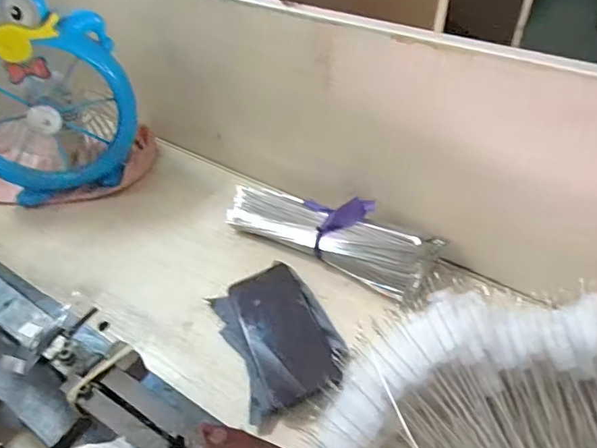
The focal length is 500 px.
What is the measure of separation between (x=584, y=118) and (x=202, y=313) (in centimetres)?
43.6

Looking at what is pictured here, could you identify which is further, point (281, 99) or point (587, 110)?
point (281, 99)

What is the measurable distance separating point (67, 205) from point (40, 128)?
14.3 centimetres

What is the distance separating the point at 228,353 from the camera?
1.795ft

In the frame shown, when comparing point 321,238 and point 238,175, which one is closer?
point 321,238

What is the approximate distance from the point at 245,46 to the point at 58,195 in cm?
36.4

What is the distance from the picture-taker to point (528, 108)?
464 millimetres

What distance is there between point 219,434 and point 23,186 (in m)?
0.533

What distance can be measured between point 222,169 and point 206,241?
0.132 metres

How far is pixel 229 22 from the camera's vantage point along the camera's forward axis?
0.599 metres

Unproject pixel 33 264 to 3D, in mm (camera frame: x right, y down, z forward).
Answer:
(-361, 55, 671)

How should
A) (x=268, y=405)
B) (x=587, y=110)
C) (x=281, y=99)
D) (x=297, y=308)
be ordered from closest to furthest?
(x=587, y=110), (x=268, y=405), (x=297, y=308), (x=281, y=99)

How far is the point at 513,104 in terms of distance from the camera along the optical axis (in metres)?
0.471

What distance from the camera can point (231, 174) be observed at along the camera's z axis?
74.7cm

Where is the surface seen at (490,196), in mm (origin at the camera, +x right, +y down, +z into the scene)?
(203, -29, 539)

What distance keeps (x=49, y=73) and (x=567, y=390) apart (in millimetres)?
673

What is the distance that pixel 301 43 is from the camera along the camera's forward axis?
0.549 metres

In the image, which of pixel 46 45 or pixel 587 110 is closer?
pixel 587 110

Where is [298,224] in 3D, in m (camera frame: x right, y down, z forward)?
(-0.001, 0.000, 0.613)

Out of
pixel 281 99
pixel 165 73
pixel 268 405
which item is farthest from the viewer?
pixel 165 73

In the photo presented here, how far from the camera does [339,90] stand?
22.06 inches

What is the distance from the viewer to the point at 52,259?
677 mm

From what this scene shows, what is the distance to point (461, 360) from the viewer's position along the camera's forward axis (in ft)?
1.489
